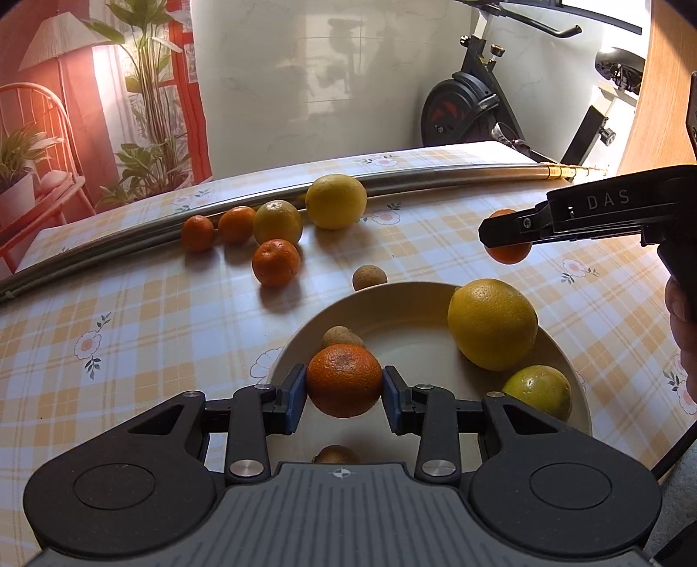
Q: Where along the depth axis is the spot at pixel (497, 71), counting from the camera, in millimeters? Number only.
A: 1076
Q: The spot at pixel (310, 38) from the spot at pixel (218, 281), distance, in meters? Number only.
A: 1.299
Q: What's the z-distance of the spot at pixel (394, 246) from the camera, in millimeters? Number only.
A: 309
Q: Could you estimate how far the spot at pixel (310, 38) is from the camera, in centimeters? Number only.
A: 103.6
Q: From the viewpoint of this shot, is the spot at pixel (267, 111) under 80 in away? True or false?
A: True.
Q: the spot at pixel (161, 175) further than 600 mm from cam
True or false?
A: True.
